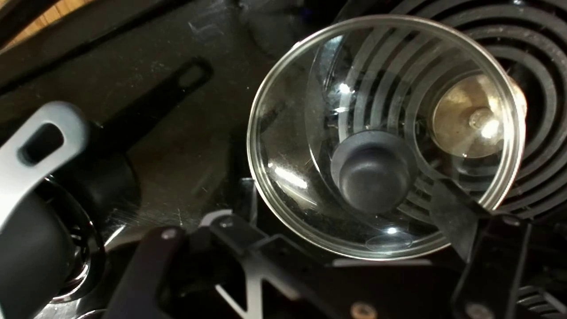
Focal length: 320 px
Which has the lower depth value, the point at column 425, row 13 or the point at column 58, row 53? Answer: the point at column 425, row 13
Estimate the extra distance from the camera to the point at column 44, row 80 compared with the point at column 528, row 48. Report lengths in centimeters. Answer: 6.4 cm
Find the depth of the point at column 163, row 13. Report lengths in centimeters. Answer: 23.5 cm
If you measured straight from the point at column 425, row 13 to the point at column 528, row 48 with a ruler, what would you get? Report lengths in centimeters. Answer: 6.8 cm
